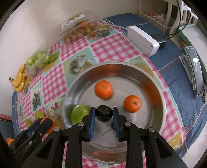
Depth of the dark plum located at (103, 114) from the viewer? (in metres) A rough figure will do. 0.12 metres
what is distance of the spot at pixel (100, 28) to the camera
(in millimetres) 278 millimetres
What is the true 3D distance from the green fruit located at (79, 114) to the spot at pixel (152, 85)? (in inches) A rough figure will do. 7 inches
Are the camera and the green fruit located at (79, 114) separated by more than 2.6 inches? yes
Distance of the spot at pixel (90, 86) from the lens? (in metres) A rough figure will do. 0.20 metres
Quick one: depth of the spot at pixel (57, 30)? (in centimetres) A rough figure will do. 28 centimetres
